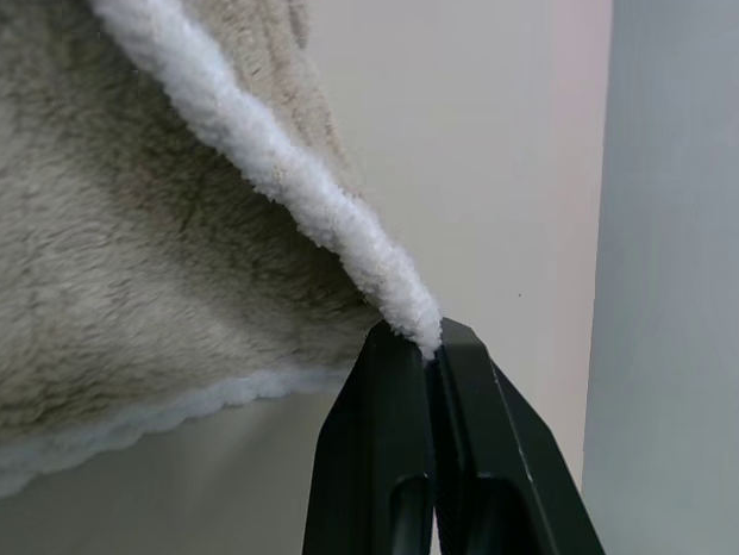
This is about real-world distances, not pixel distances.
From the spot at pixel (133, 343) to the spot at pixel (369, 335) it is 1.4 inches.
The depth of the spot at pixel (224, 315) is 3.1 inches.
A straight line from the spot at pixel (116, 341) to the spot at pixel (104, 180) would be 0.9 inches long.
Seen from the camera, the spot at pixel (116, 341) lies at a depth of 2.7 inches.
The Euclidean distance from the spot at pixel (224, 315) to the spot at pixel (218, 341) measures 0.2 inches.
